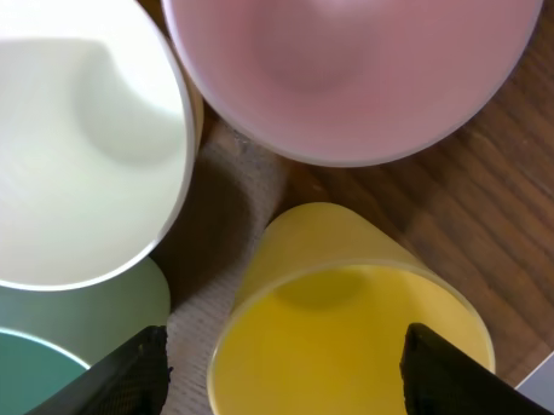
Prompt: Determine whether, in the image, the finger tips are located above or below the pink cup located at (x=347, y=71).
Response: Below.

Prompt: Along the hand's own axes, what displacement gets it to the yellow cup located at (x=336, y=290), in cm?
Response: right 3.0, down 4.8, forward 8.2

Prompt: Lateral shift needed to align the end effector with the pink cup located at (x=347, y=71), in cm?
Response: right 3.1

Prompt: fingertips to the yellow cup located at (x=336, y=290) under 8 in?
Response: Yes.

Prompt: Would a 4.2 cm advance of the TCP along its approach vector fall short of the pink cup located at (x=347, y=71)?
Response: Yes.

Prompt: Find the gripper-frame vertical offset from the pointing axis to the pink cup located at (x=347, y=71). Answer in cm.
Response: up 5.1

